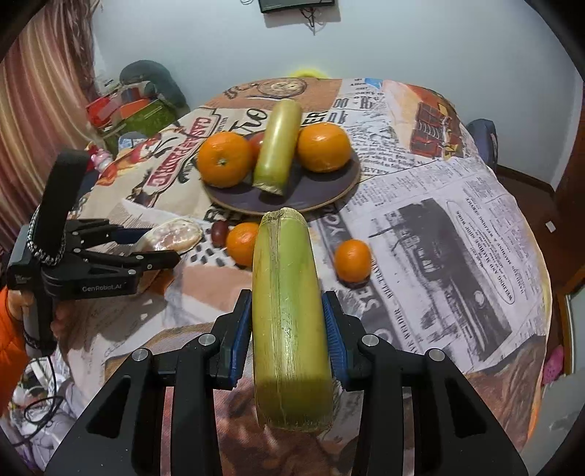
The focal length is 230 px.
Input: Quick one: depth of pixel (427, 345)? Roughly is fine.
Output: Around 13 cm
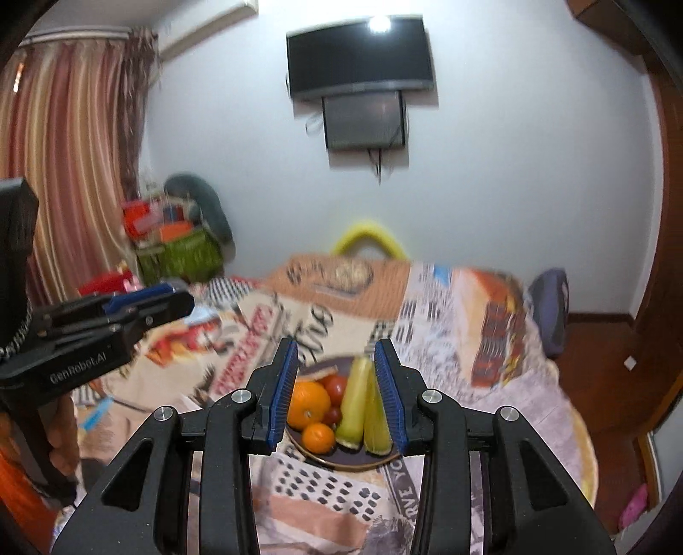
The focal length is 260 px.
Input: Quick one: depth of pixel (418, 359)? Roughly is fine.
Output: Around 42 cm
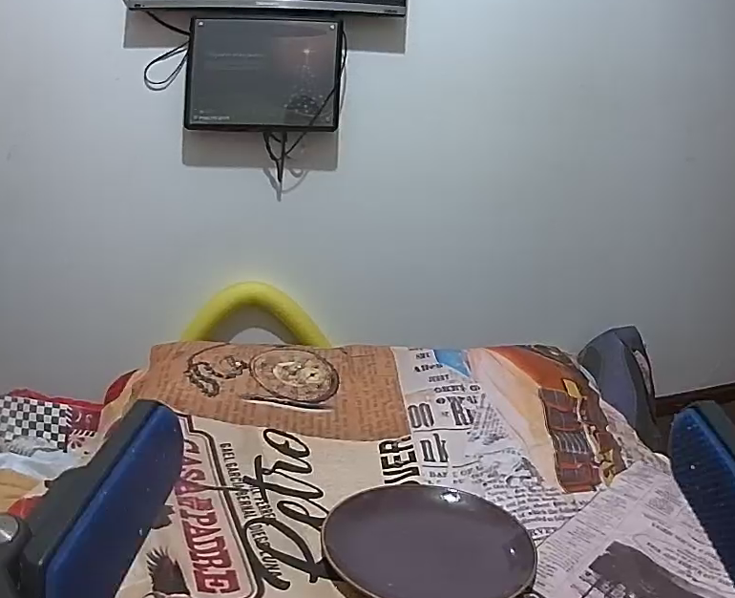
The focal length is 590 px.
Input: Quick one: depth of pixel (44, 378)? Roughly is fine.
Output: Around 155 cm
